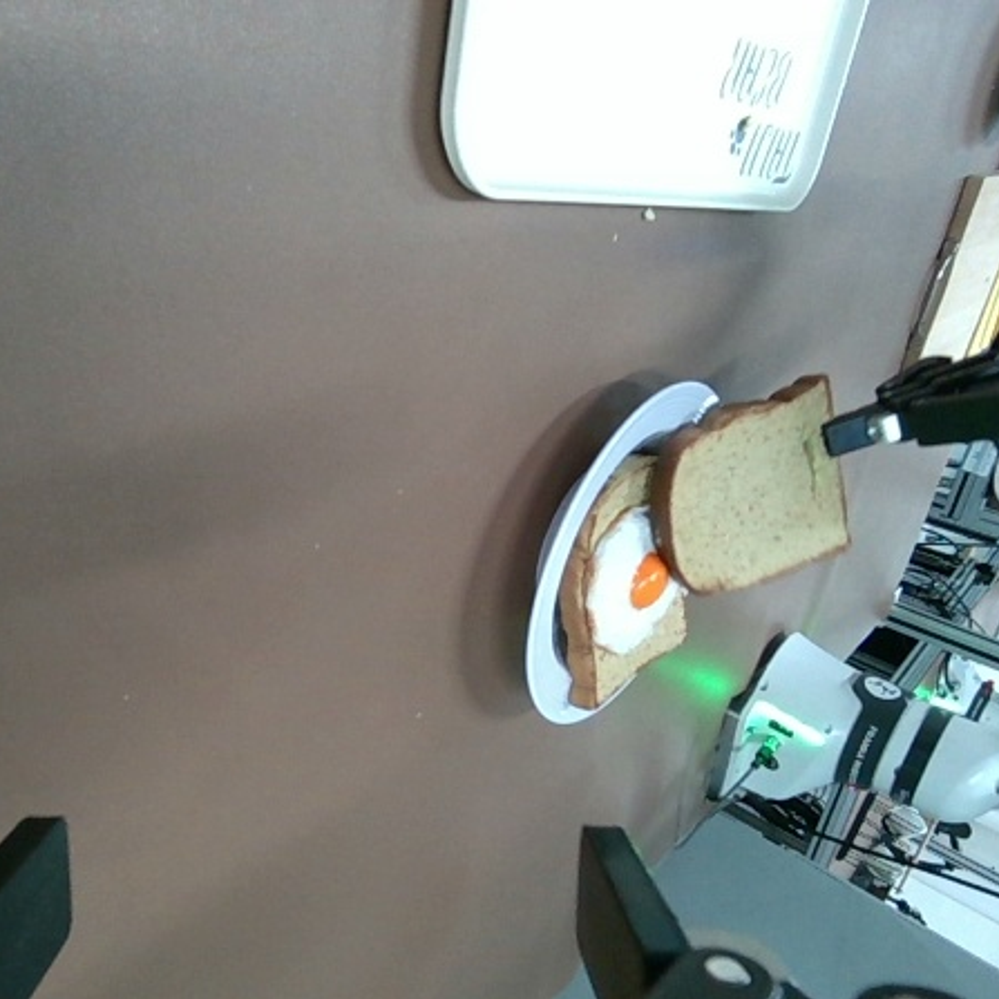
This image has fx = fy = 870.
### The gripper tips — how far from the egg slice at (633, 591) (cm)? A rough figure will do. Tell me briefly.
Around 38 centimetres, I'd say.

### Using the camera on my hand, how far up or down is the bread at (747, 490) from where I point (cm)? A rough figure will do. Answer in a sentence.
Move 6 centimetres up.

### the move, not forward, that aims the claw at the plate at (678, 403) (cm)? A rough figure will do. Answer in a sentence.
Correction is 18 centimetres right and 11 centimetres up.

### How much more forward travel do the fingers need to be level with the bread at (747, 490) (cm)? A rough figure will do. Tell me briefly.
Something like 37 centimetres.

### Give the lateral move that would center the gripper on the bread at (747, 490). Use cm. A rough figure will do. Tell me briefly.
Probably 24 centimetres right.

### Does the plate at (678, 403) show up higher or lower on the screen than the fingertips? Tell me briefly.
The plate at (678, 403) is higher in the photo.

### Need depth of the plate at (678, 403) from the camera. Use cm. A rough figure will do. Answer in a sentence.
I'd say 50 centimetres.

